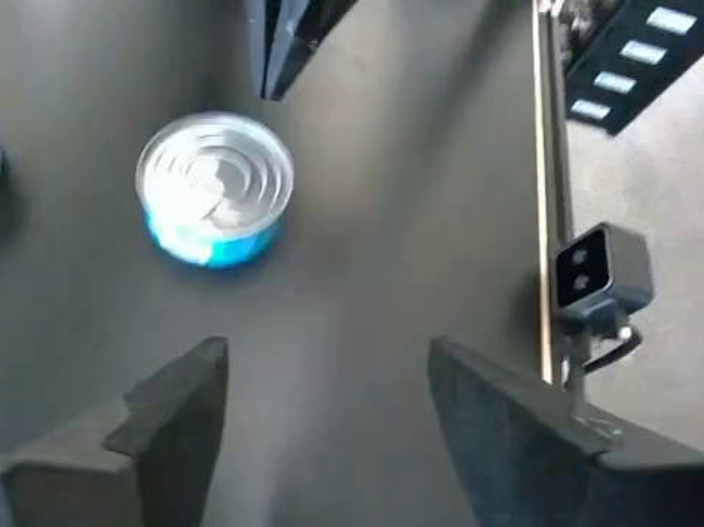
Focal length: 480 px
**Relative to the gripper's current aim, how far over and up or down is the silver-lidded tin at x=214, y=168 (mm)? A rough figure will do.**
50 millimetres left and 18 millimetres up to line up with the silver-lidded tin at x=214, y=168.

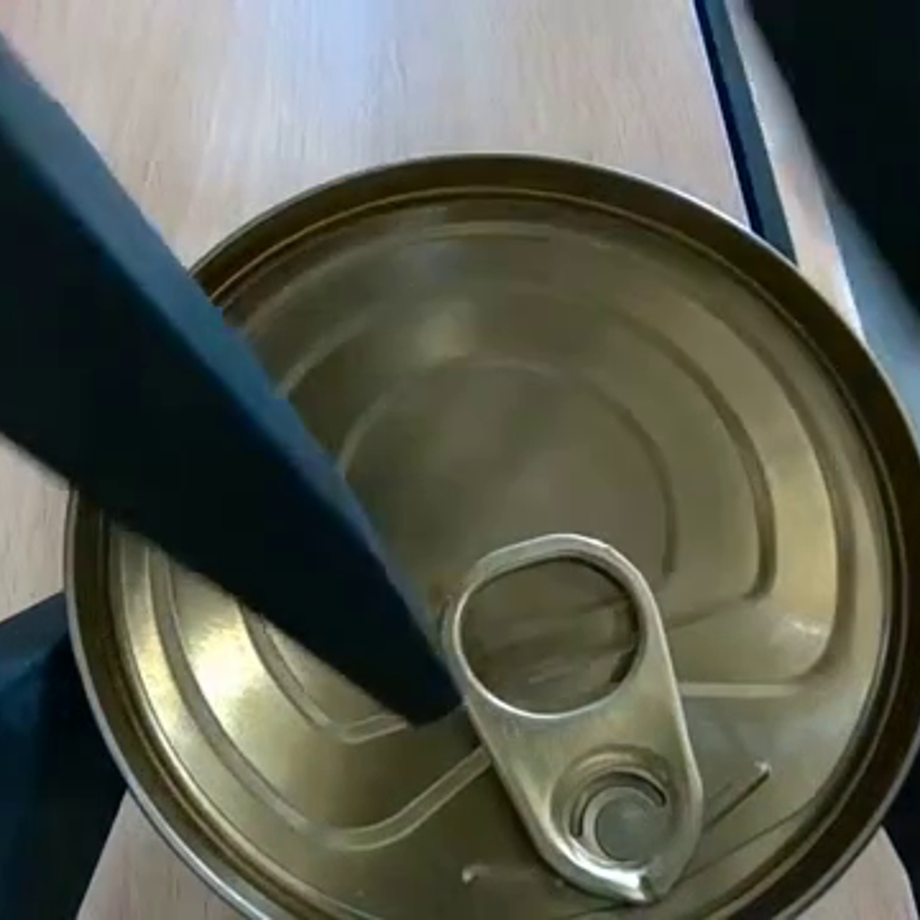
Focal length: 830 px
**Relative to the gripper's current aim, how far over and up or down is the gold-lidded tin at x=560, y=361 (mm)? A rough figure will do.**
3 millimetres right and 36 millimetres up to line up with the gold-lidded tin.

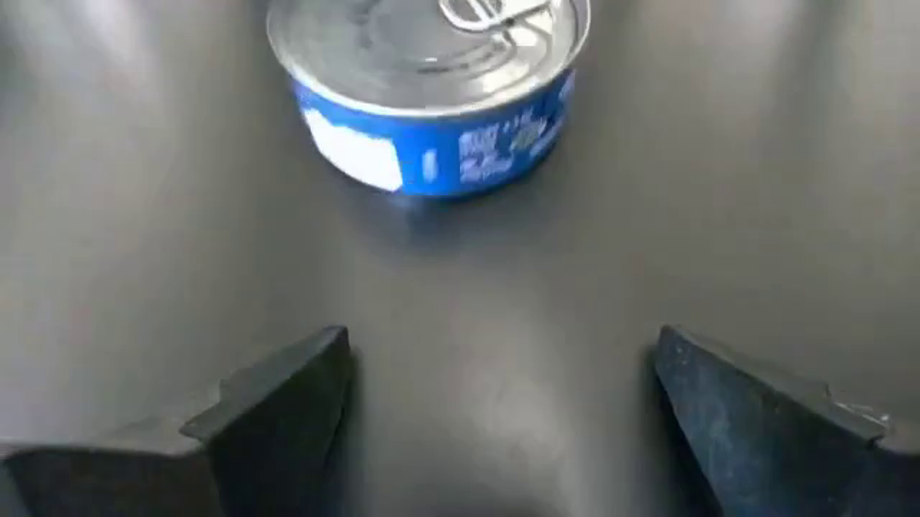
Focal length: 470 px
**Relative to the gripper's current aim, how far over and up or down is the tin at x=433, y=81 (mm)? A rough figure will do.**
18 millimetres left and 58 millimetres up to line up with the tin.

